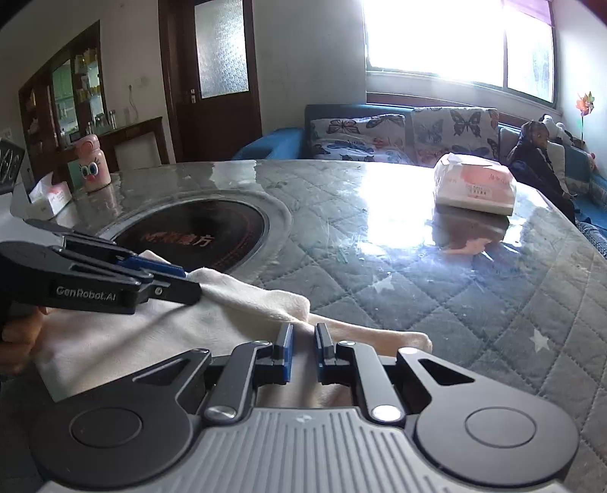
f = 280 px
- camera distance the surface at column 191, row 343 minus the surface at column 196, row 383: 7.6 cm.
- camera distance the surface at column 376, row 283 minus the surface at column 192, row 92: -181.1 cm.
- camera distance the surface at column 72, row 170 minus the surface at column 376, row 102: 69.4 cm.
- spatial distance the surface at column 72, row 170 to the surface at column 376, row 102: 348.7 cm.
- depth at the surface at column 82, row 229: 37.0 cm.
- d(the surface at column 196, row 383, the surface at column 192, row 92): 267.8 cm.
